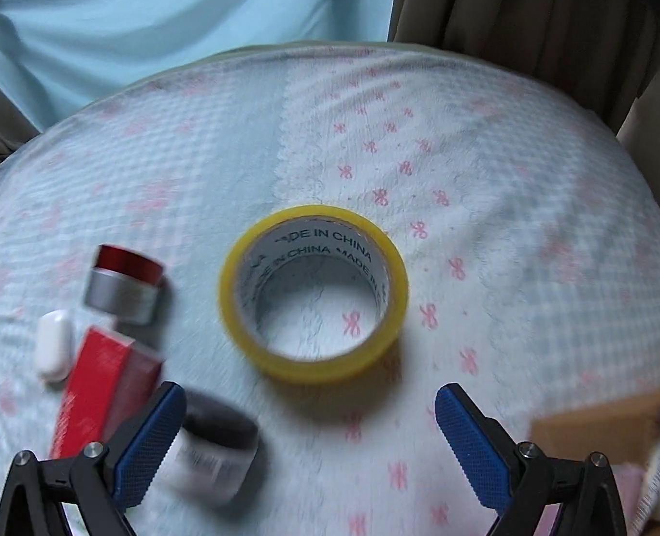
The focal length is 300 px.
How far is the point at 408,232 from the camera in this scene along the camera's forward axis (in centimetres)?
20.3

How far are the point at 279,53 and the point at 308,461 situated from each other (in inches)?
18.32

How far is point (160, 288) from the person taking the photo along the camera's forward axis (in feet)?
0.62

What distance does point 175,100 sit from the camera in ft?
1.02

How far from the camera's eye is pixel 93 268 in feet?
0.50

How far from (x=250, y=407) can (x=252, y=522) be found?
74 mm

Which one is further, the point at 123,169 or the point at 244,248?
the point at 123,169

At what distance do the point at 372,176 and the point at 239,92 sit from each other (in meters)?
0.21

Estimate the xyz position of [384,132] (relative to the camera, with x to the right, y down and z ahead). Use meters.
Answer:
(0.052, -0.128, 0.256)

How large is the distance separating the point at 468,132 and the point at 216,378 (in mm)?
314

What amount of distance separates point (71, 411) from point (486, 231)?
31.2 cm

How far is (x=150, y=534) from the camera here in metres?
0.11

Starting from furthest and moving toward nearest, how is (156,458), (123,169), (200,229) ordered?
1. (123,169)
2. (200,229)
3. (156,458)

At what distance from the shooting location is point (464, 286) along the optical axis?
0.603ft

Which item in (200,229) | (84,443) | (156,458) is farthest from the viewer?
(200,229)

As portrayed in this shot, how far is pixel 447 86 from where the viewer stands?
1.002 feet

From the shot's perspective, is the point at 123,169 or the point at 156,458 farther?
the point at 123,169

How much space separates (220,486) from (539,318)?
0.22m

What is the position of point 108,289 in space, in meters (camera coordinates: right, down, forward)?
(-0.137, 0.010, 0.148)

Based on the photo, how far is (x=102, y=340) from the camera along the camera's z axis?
137 mm

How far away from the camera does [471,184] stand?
8.87 inches

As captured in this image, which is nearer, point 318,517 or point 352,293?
point 318,517

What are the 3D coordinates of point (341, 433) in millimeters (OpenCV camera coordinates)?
(8, 92, 147)
